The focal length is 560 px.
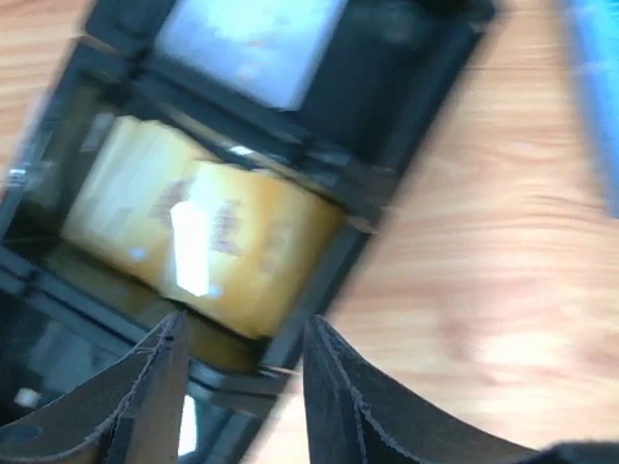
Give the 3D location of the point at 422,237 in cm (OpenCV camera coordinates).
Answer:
(6.6, 0.4, 34.4)

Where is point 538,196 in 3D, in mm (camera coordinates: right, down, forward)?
(132, -20, 342)

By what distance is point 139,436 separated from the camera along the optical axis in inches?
2.99

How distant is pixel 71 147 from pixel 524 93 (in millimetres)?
260

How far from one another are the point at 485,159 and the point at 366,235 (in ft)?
0.306

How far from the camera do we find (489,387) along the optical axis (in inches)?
13.60

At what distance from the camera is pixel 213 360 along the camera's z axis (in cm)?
28.2

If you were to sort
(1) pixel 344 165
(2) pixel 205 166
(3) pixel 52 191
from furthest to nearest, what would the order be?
(2) pixel 205 166 → (3) pixel 52 191 → (1) pixel 344 165

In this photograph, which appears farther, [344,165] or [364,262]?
[364,262]

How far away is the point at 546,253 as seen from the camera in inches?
13.51

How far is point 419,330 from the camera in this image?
345mm

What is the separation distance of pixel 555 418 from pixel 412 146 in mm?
189

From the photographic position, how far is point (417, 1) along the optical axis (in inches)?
12.76

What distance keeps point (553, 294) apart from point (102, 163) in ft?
0.930

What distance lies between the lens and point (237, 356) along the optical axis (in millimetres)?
311

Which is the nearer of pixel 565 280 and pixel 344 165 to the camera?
pixel 344 165

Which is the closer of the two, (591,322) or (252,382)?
(252,382)

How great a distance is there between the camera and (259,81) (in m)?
0.332

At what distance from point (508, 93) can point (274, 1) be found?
147 millimetres

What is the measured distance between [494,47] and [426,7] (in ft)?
0.163

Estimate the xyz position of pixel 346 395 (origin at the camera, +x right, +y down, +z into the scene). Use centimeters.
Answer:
(0.6, 2.7, 9.1)

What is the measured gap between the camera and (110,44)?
0.264 meters

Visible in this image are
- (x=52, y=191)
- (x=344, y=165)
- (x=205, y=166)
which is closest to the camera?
(x=344, y=165)
